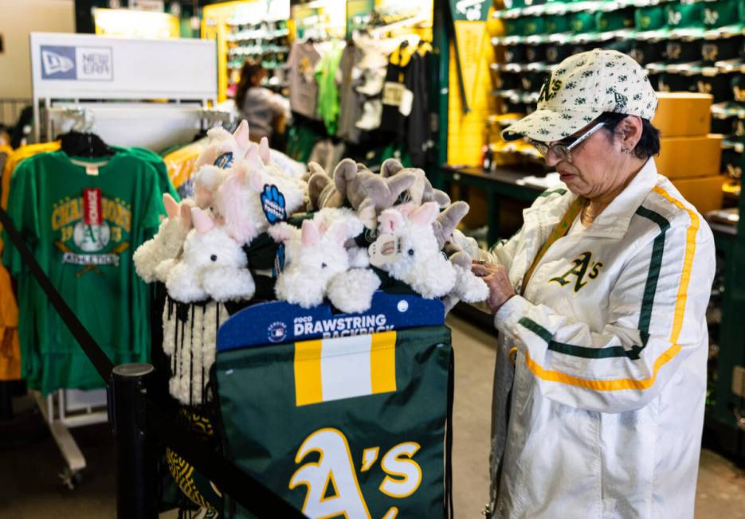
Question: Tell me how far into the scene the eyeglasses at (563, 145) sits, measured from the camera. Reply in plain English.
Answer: Relative to the camera, the eyeglasses at (563, 145) sits at a depth of 1.92 meters.

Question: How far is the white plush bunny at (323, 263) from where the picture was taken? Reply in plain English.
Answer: The camera sees the white plush bunny at (323, 263) at a depth of 1.63 meters.

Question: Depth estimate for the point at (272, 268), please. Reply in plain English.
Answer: The point at (272, 268) appears at a camera distance of 1.71 meters.

